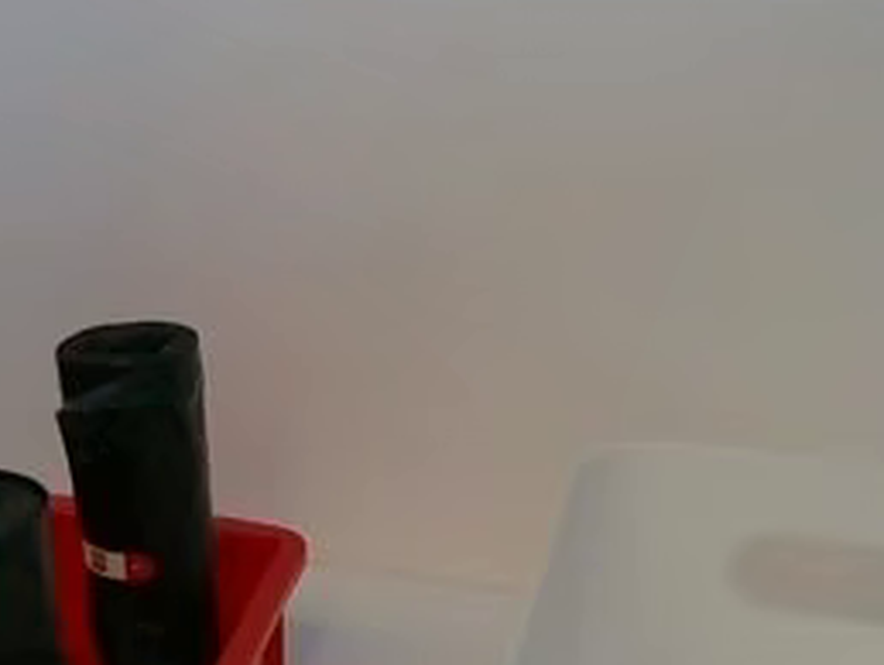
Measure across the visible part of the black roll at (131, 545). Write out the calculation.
True span ≈ 4.3 cm
Edge pixels: (86, 549), (213, 539)
Span in the image = √((213 − 86)² + (549 − 539)²) = 127 px
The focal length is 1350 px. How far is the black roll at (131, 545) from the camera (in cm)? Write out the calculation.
Distance = focal length × true span ÷ span in the image = 1350 × 4.3 ÷ 127 = 45.7 cm
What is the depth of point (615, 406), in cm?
55.9
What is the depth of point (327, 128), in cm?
55.1
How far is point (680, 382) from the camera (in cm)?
54.7
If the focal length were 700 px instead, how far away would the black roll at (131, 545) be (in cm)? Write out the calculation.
Distance = focal length × true span ÷ span in the image = 700 × 4.3 ÷ 127 = 23.7 cm
